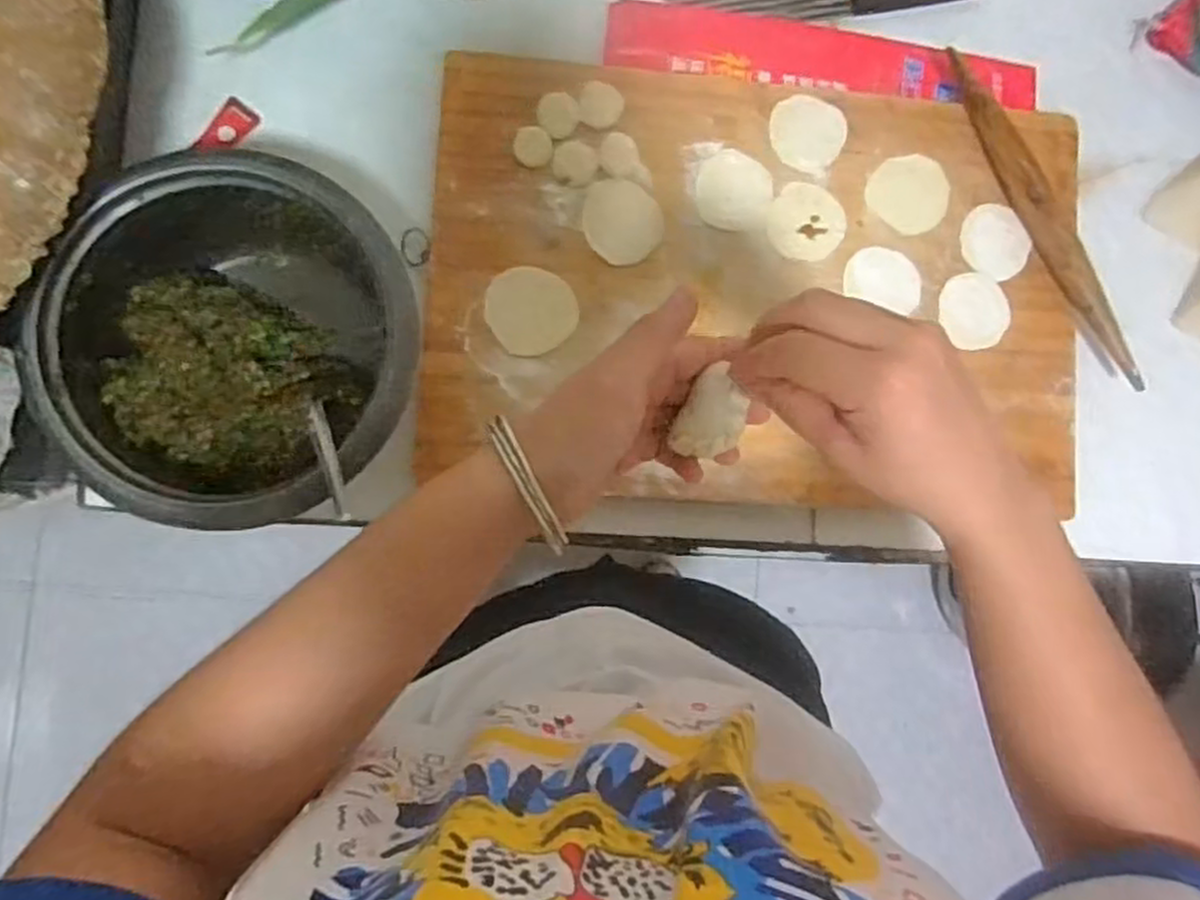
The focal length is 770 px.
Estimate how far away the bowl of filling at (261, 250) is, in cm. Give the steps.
Edge pixels: (18, 340), (419, 338)
True size ≈ 29.7 cm
Size in the image = √((419 − 18)² + (340 − 338)²) = 401 px
Depth = focal length × true size ÷ size in the image = 770 × 29.7 ÷ 401 = 57.0 cm
